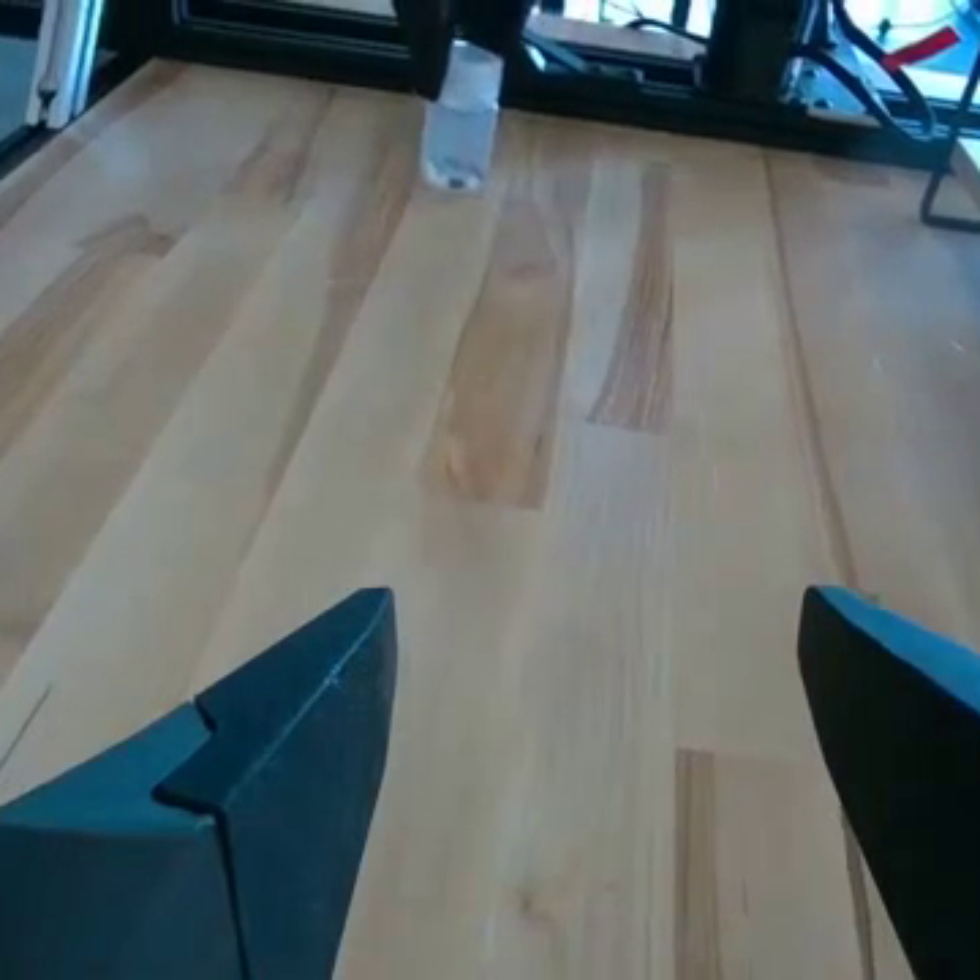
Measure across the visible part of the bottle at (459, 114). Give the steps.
Physical size ≈ 3.3 cm
Opposite edges: (426, 110), (496, 120)
Apparent size = √((496 - 426)² + (120 - 110)²) = 71 px
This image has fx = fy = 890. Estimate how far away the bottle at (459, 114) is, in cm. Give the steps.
Depth = focal length × physical size / apparent size = 890 × 3.3 / 71 = 41.4 cm
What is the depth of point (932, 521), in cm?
30.9
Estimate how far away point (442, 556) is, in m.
0.275
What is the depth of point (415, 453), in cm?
30.7
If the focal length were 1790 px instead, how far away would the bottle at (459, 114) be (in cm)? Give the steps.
Depth = focal length × physical size / apparent size = 1790 × 3.3 / 71 = 83.2 cm
